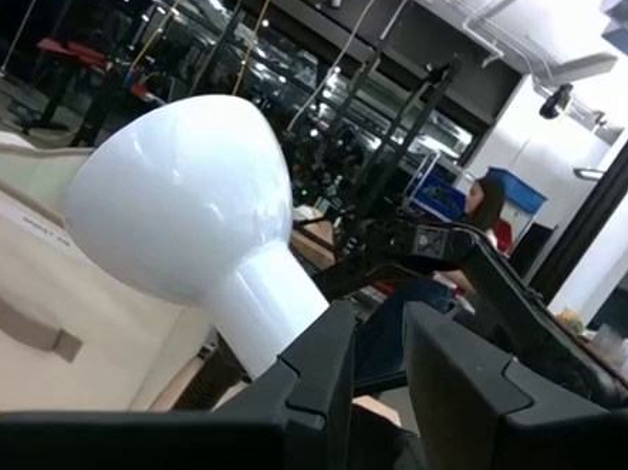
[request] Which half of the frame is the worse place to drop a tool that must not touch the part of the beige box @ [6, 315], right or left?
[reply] left
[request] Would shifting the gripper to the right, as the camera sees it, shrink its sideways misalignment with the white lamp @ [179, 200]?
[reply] no
